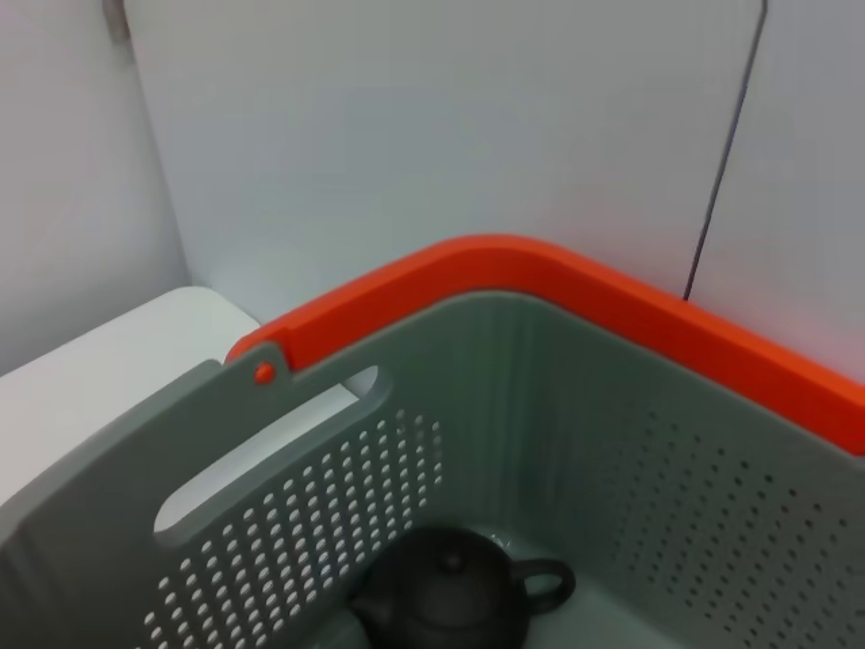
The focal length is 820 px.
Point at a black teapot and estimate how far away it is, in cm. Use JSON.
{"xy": [442, 588], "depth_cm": 37.4}
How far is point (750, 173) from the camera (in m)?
0.286
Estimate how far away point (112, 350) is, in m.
0.578
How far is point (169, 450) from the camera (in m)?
0.285
